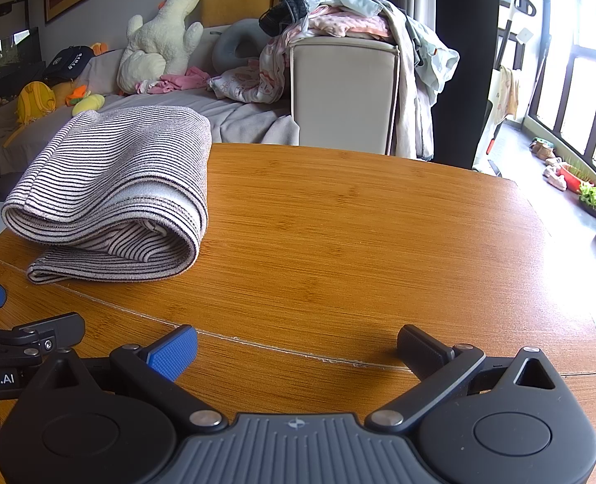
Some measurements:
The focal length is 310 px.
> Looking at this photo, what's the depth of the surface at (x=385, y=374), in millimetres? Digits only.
137
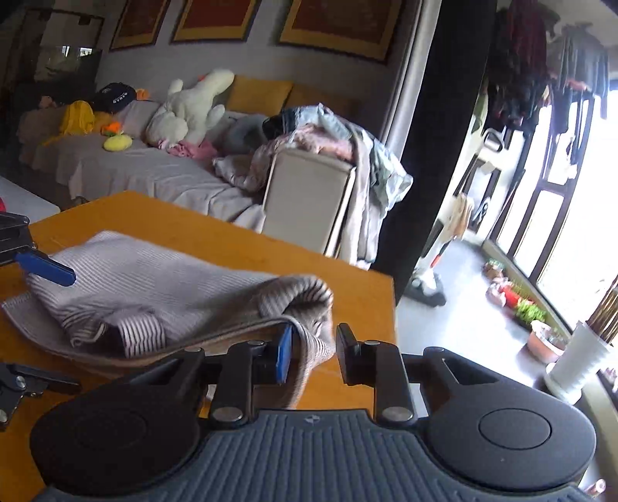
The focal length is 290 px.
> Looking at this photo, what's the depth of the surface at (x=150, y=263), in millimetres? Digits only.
261
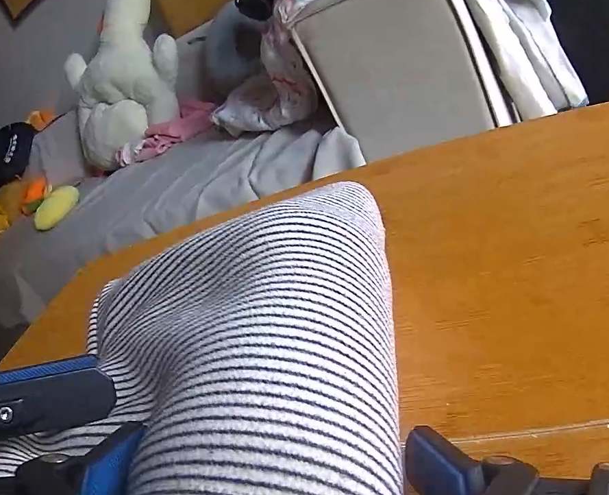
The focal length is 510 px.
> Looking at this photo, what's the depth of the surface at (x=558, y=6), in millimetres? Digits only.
942
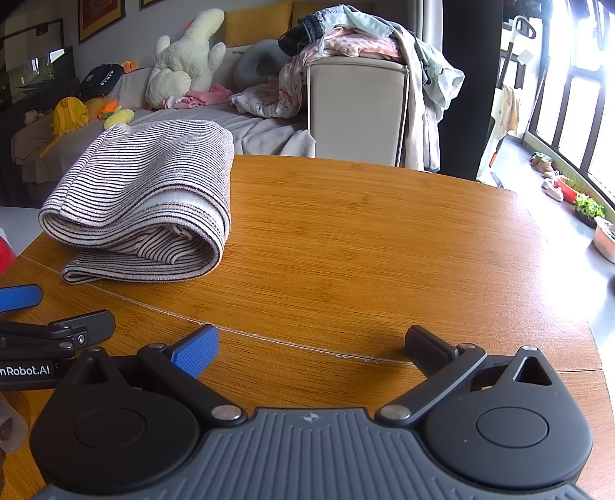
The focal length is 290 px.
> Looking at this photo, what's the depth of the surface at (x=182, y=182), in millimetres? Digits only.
167
